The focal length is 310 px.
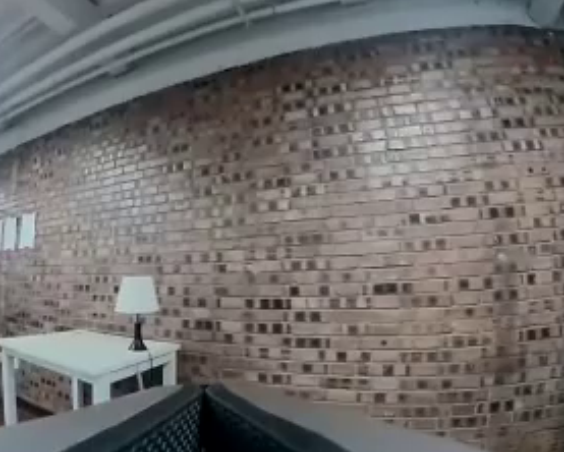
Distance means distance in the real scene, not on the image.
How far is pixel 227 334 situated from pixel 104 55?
1.813m

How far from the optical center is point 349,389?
130.6 cm

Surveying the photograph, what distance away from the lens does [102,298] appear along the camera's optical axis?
163.5 centimetres

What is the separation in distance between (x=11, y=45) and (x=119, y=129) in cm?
129.7

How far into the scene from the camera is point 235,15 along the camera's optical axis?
1.552 meters

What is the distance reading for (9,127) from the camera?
219.4cm

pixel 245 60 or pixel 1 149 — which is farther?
pixel 1 149

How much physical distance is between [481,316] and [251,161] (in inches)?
51.34

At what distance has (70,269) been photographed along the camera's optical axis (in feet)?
5.675

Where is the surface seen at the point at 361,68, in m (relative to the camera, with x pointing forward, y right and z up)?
(1.560, 0.445, 0.826)

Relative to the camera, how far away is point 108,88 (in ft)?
6.299

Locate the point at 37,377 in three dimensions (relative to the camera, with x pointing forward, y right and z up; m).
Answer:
(1.633, -1.751, -1.154)

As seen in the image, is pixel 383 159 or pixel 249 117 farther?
pixel 249 117

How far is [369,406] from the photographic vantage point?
4.182 ft

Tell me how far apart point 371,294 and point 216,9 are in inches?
63.40

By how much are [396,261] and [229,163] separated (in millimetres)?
960

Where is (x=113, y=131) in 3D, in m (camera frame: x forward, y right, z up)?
(1.851, -1.144, 0.681)

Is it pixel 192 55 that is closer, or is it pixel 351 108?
pixel 351 108

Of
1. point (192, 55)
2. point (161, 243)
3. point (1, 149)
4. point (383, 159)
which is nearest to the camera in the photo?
point (383, 159)

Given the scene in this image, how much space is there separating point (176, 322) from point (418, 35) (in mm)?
2037

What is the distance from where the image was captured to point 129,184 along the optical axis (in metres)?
1.737

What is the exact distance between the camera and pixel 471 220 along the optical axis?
1333 millimetres

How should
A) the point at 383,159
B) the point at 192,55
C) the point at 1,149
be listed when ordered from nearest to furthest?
the point at 383,159 < the point at 192,55 < the point at 1,149
